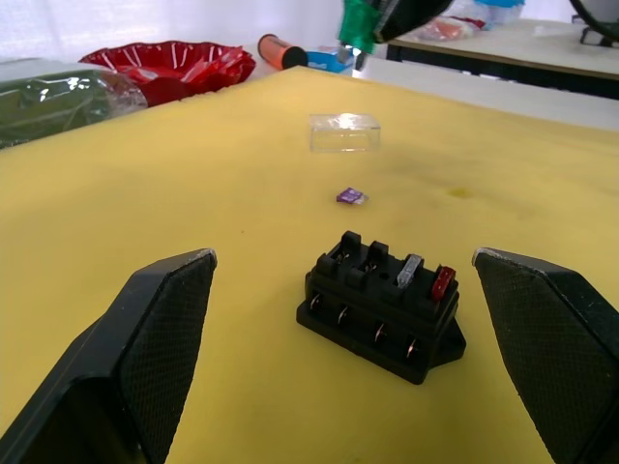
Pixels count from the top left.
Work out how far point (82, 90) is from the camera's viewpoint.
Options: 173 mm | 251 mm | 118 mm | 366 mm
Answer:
366 mm
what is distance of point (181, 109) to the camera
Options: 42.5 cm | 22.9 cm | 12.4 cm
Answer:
42.5 cm
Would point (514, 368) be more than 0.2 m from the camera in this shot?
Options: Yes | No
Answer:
No
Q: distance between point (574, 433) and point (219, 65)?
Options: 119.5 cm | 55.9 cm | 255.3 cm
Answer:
55.9 cm
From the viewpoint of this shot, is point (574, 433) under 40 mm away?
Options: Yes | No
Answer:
No
